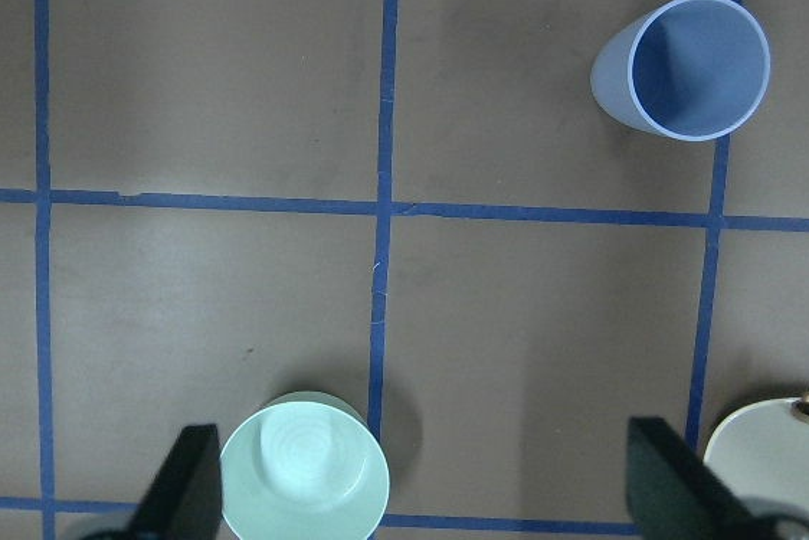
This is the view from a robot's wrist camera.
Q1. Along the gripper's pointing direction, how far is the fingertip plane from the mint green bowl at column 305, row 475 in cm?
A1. Along the tool axis, the mint green bowl at column 305, row 475 sits beyond the tool tip by 32.3 centimeters.

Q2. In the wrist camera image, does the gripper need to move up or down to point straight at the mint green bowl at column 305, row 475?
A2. In image space, the end effector points at the mint green bowl at column 305, row 475 after moving down.

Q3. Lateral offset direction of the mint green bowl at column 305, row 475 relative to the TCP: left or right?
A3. For alignment with the mint green bowl at column 305, row 475, the direction of travel is left.

